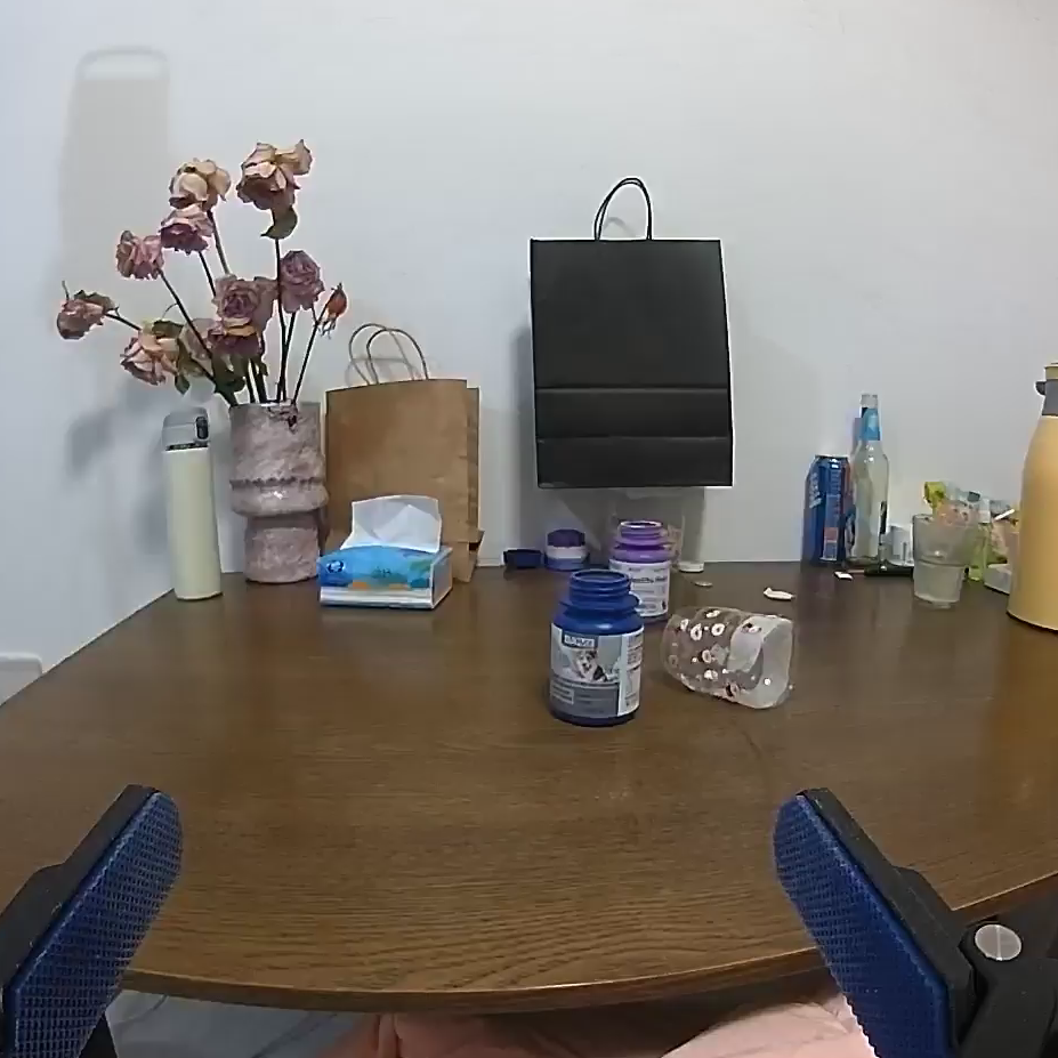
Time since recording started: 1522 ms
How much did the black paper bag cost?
The photo doesn't show a price, so I can't tell what the black bag cost.

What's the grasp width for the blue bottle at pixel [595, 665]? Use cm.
Approx. 6.2 cm

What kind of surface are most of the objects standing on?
They are standing on a brown wooden table.

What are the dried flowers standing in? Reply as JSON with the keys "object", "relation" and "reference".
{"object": "dried flowers", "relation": "in", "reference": "vase"}

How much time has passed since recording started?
1522 ms

